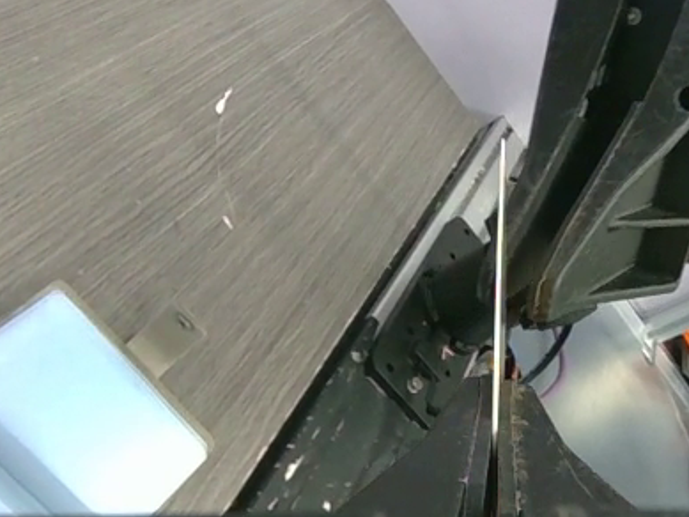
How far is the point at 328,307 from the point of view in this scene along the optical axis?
490 mm

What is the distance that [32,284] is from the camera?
0.367 metres

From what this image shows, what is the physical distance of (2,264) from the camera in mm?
363

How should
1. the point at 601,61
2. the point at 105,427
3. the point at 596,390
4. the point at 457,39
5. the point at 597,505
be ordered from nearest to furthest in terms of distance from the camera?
the point at 597,505 → the point at 601,61 → the point at 105,427 → the point at 596,390 → the point at 457,39

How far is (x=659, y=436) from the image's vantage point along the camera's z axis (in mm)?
734

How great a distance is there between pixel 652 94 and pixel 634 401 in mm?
588

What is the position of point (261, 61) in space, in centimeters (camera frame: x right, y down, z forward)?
(-5.3, -13.4, 55.2)

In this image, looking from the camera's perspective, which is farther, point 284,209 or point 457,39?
point 457,39

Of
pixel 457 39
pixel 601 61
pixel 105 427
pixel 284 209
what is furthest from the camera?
pixel 457 39

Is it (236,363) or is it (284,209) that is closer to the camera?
(236,363)

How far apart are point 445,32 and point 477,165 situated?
142mm

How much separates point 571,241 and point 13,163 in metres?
0.286

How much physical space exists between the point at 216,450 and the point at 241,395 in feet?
0.113

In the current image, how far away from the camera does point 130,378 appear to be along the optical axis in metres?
0.353

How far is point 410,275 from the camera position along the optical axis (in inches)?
22.02

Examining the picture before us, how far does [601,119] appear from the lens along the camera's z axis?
23.1 cm

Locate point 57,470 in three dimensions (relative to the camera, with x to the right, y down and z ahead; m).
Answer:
(-0.109, 0.083, 0.321)

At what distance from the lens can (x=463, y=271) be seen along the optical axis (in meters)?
0.534

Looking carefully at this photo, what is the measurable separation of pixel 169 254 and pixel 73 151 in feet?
0.217

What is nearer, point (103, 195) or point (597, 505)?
point (597, 505)

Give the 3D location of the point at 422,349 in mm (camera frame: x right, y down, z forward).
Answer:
(54, 62, 519)

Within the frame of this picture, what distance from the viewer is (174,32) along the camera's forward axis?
0.506 metres

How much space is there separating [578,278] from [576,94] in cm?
5.8
